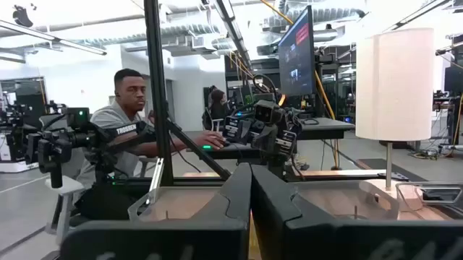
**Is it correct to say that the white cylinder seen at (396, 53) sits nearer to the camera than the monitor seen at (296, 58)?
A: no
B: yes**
B: yes

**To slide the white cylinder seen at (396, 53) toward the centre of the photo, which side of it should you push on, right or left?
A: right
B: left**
A: right

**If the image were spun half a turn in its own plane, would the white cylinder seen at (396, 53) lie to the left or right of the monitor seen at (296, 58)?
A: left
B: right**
A: left

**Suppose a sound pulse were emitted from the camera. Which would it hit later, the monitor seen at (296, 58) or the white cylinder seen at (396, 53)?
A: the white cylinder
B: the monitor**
B: the monitor

